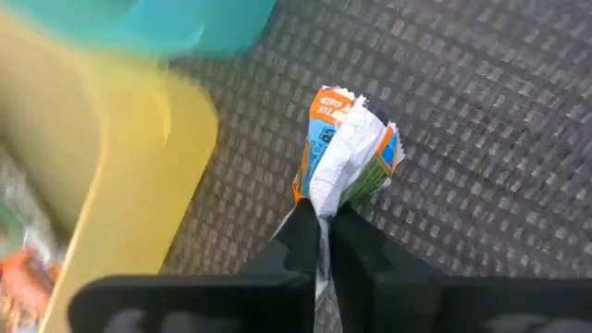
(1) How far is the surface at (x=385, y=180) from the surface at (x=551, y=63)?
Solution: 6.6 centimeters.
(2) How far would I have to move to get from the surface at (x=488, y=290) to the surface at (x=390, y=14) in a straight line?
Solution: 10.0 centimeters.
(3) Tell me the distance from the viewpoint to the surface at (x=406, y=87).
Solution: 10.9 centimeters.
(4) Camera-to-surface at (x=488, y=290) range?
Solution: 3.5 centimeters.
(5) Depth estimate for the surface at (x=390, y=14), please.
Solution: 10.6 centimeters.
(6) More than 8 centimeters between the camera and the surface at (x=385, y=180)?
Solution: Yes.
